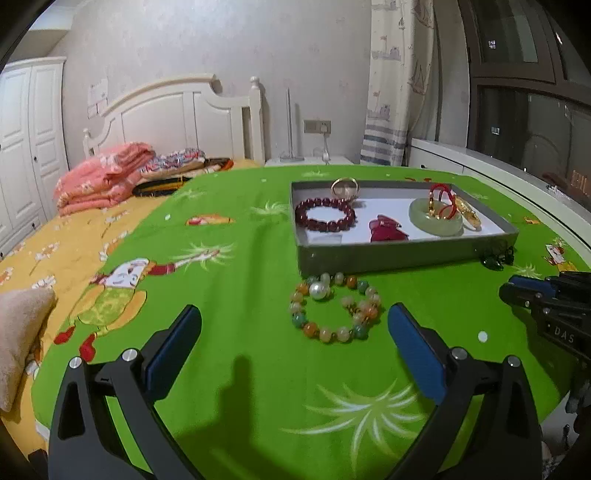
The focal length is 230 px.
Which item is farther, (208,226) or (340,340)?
(208,226)

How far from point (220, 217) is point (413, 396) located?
297 mm

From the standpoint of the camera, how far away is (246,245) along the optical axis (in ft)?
0.793

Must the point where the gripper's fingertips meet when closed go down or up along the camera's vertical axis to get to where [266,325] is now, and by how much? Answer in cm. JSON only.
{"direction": "down", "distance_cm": 2.4}

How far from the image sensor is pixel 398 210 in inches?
11.90

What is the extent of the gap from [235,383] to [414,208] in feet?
0.903

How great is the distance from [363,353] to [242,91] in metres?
1.534

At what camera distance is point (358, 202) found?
32.6 cm

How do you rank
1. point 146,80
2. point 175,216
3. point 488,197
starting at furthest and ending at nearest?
point 146,80
point 488,197
point 175,216

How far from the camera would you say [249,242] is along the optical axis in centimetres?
24.6

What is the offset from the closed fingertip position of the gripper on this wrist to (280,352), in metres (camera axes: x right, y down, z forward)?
(-0.009, 0.036, 0.005)

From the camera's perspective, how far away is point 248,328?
152mm

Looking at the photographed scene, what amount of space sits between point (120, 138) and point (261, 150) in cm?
114.2

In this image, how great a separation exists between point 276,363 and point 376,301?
0.270 ft

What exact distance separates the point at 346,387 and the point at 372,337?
4.1 centimetres

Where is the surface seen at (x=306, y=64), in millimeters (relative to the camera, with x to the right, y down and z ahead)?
(69, -1122, 1111)

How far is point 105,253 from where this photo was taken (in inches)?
21.42

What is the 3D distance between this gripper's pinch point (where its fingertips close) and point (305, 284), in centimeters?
5.0

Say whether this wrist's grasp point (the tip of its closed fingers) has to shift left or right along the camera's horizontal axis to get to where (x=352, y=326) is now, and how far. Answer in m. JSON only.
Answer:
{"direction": "right", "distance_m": 0.041}

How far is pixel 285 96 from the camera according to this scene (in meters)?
1.228

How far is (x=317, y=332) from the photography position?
0.146m

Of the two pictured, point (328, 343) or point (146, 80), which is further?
point (146, 80)

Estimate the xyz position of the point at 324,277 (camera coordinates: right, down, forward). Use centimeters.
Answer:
(2.4, 2.8, 18.5)

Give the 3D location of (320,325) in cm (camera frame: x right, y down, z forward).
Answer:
(1.8, 5.8, 15.3)

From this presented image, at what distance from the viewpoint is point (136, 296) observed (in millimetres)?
174

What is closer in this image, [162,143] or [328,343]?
[328,343]

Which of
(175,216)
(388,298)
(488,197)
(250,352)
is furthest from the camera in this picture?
(488,197)
